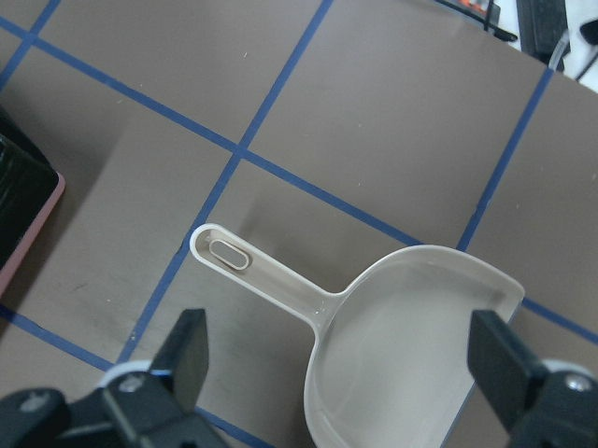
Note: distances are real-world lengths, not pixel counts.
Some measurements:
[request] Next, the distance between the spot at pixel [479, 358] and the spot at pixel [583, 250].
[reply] ~15.5in
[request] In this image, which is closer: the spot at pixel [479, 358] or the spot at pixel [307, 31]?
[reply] the spot at pixel [479, 358]
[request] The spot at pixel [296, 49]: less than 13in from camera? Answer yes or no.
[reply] no
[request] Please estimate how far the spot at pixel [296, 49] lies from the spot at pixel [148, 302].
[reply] ~11.8in
